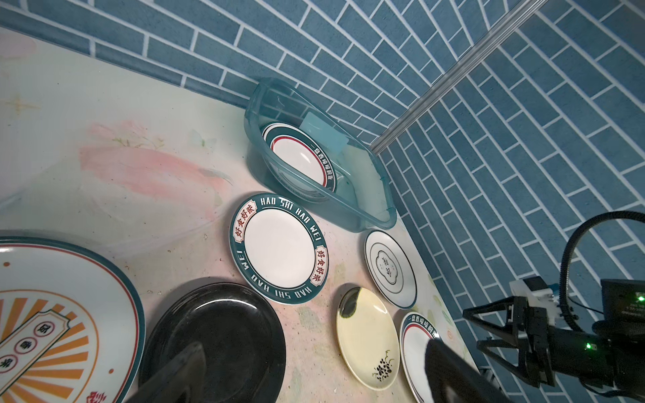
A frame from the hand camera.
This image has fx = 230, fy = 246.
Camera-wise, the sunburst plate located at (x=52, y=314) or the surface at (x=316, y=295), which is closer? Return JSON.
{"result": "sunburst plate located at (x=52, y=314)"}
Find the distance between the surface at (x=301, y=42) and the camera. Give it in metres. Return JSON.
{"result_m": 0.445}
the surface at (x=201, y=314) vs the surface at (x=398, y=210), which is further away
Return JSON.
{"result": "surface at (x=398, y=210)"}
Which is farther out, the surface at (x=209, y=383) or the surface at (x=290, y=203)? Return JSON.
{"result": "surface at (x=290, y=203)"}
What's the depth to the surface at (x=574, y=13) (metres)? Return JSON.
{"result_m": 0.513}
